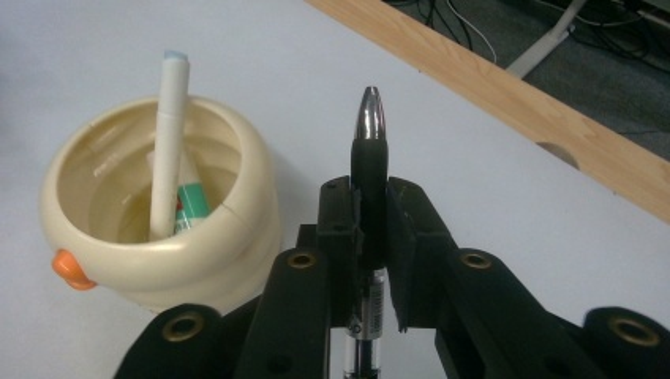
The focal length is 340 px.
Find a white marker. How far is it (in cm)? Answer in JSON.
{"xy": [173, 97], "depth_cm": 16.0}
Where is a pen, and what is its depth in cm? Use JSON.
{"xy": [368, 146], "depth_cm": 9.5}
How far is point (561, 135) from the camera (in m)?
0.34
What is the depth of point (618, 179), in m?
0.32
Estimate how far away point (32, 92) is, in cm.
29.6
